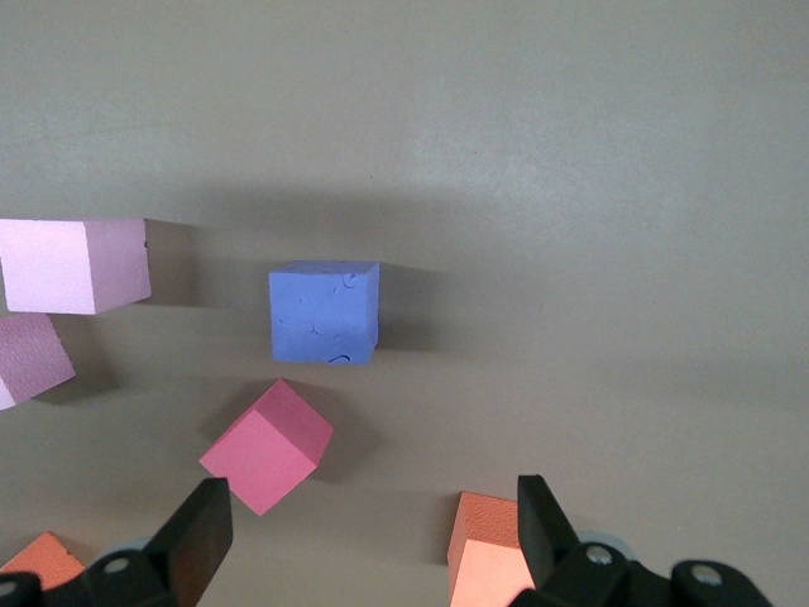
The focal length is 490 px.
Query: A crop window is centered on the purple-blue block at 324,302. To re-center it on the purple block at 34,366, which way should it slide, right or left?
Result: left
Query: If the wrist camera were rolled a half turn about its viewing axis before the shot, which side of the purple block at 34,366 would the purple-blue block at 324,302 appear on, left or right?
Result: left
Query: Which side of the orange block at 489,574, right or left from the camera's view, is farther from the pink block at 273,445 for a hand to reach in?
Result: right
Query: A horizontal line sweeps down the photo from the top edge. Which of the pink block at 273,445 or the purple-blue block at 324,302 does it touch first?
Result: the purple-blue block
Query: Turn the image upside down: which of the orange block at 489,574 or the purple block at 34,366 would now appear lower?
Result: the purple block
